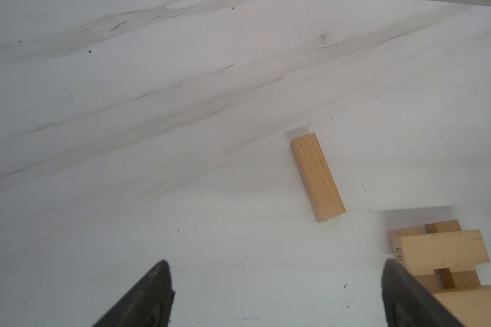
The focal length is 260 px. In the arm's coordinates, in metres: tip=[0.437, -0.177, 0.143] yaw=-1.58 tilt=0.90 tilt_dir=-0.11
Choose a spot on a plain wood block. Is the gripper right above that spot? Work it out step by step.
Plain wood block: pixel (434, 251)
Where the gripper would land: (256, 265)
Offset right in the image: about 0.143 m
Offset up in the image: about 0.008 m
Image right, in the arm's axes = (cos(yaw), sin(yaw)) = (cos(-1.58), sin(-1.58)) = (-0.009, -1.000)
Image up, in the arm's axes = (-sin(yaw), cos(yaw)) = (1.000, -0.009)
Move = offset right * image right + offset up * image up = 0.143 * (-0.009, -1.000) + 0.008 * (1.000, -0.009) = (0.007, -0.143) m
Target = tip + move = (0.437, -0.177) + (0.007, -0.143) = (0.444, -0.320) m
Distance to move = sqrt(0.007^2 + (-0.143)^2) = 0.143 m
Lined up (within 0.02 m)? 0.143 >= 0.02, so no
